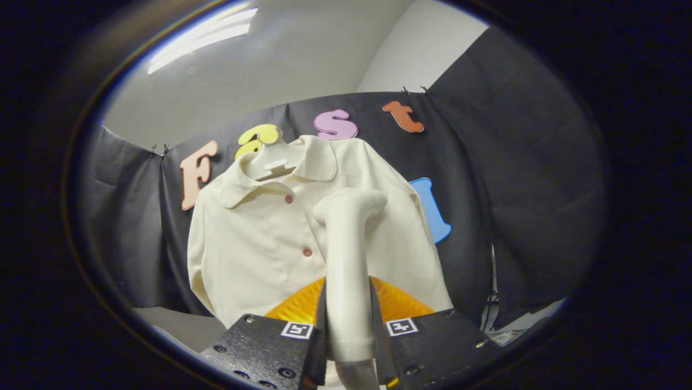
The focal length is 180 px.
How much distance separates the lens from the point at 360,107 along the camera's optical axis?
0.85 meters

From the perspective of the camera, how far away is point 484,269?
586 mm

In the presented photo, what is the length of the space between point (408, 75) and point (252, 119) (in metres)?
1.38

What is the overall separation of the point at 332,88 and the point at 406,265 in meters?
2.56

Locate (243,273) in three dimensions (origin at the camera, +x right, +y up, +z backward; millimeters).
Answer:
(-166, -126, -218)

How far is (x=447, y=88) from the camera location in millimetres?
797

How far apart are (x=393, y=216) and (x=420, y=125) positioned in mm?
817

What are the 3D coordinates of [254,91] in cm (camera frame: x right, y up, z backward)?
(-111.7, 147.9, -144.5)

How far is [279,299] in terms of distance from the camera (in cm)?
21.0

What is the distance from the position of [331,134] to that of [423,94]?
838mm

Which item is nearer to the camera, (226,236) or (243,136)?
(226,236)

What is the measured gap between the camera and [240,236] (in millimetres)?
240

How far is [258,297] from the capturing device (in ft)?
0.68

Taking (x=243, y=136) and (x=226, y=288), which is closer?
(x=226, y=288)

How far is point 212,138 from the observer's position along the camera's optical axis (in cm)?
66.9

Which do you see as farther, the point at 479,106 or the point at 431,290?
the point at 479,106

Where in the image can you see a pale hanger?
(270,162)

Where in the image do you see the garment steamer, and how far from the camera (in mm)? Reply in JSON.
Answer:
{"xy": [346, 260], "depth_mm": 127}

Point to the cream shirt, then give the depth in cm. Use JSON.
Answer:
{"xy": [259, 238], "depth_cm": 24.4}

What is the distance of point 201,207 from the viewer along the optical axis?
26.0 cm
